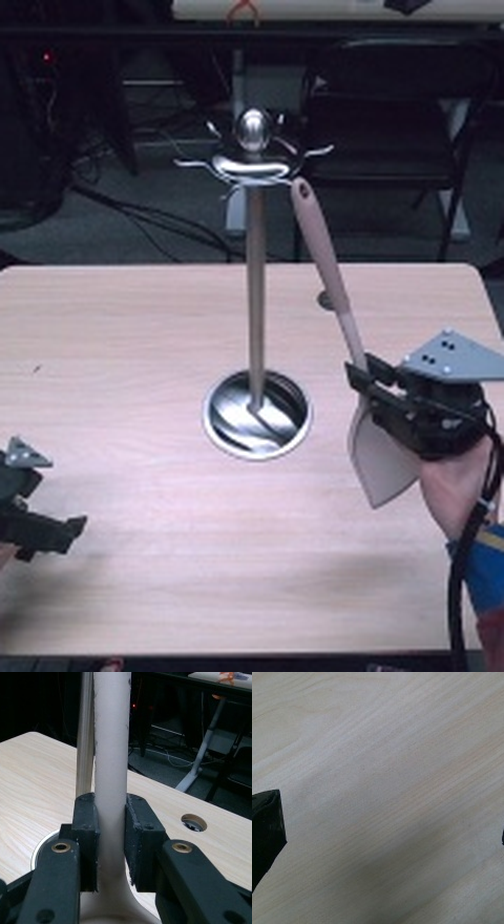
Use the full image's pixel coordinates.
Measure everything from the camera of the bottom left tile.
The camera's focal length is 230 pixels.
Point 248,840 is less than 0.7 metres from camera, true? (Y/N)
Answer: Y.
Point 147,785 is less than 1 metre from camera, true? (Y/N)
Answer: Y.
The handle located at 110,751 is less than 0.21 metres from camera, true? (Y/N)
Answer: Y.
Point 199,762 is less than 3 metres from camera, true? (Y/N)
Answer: Y.
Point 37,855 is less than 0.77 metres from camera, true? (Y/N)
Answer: Y.
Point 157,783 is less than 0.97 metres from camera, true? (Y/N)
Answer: Y.
